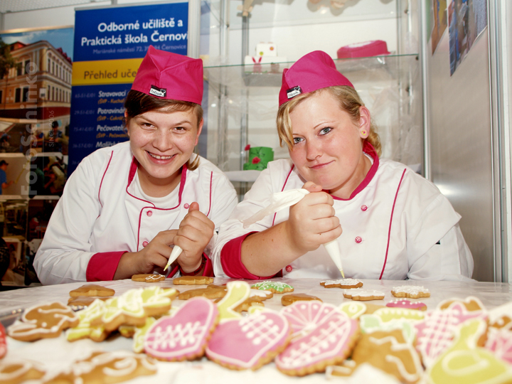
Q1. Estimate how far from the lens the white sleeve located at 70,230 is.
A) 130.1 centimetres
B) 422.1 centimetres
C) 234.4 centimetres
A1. A

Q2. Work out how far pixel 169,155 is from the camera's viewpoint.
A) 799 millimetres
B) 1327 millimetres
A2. B

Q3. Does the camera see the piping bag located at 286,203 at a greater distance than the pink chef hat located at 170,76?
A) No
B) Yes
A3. A

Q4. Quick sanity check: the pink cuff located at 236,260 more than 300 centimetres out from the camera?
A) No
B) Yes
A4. A

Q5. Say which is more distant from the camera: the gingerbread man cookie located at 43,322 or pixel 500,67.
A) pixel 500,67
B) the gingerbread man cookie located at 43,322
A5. A

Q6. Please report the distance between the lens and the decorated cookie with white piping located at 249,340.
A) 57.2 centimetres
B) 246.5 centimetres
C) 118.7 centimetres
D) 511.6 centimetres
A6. A

